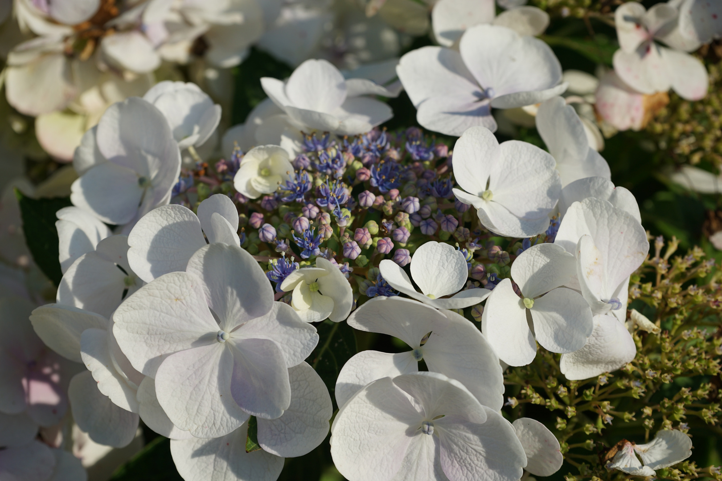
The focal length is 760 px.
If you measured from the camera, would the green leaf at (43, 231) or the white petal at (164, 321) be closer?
white petal

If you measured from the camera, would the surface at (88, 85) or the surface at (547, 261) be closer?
surface at (547, 261)

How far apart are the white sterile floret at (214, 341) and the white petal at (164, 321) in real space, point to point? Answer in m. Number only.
0.013

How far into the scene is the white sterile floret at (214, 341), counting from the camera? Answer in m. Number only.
0.184

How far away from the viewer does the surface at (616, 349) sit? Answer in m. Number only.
0.185

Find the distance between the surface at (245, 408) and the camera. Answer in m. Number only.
0.180

